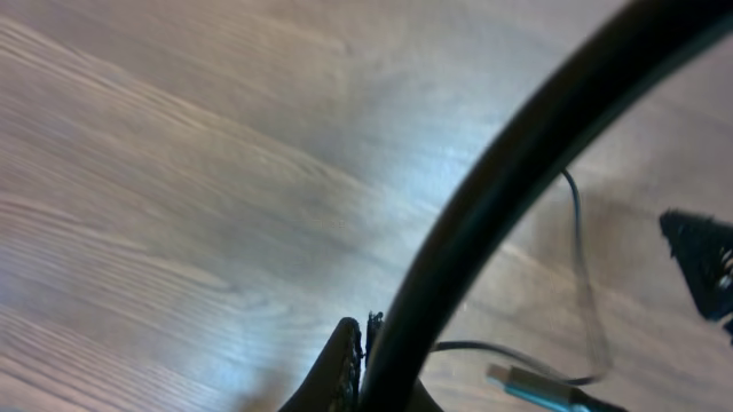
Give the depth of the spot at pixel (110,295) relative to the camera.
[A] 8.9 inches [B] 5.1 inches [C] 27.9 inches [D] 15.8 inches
[D]
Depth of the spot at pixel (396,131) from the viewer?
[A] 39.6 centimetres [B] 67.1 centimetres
[A]
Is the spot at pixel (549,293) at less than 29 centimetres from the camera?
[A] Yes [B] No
[B]
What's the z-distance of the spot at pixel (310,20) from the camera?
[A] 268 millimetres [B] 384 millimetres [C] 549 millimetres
[B]
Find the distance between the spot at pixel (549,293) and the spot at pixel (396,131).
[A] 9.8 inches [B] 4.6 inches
[A]
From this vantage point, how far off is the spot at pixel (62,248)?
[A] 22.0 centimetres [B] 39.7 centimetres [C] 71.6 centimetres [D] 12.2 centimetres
[B]
